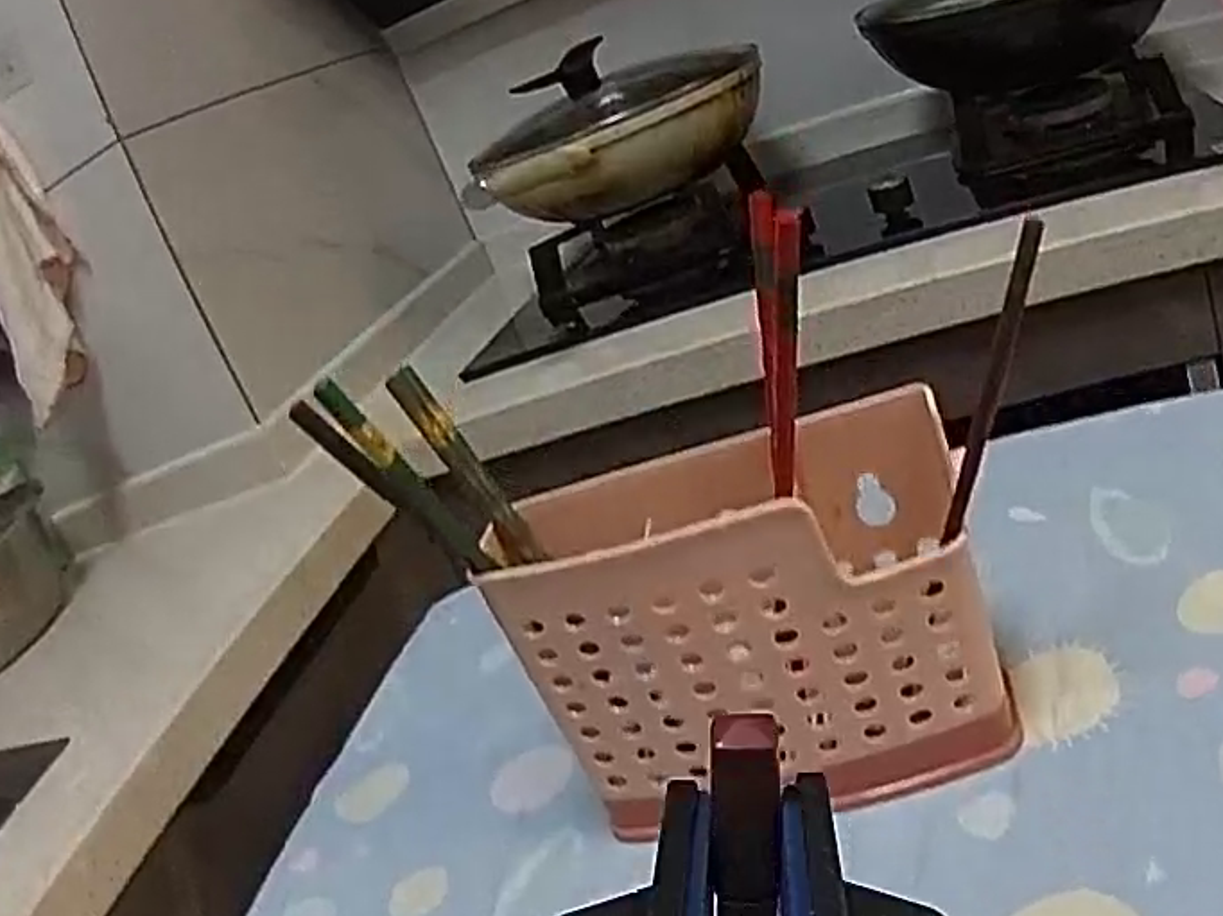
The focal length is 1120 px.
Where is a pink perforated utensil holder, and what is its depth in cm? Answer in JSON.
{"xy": [689, 596], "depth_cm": 41.0}
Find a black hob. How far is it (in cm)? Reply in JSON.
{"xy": [1118, 128], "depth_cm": 94.1}
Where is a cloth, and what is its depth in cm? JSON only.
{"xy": [22, 241], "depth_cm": 85.3}
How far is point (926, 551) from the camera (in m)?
0.44
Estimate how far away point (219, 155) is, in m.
0.96
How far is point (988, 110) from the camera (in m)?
1.03
